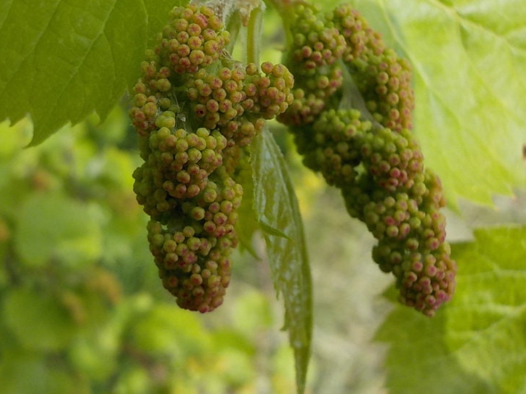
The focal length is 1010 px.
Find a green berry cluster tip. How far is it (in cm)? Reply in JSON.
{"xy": [197, 148], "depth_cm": 12.8}
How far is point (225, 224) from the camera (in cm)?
13.1
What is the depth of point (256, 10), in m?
0.14
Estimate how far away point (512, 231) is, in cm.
18.9
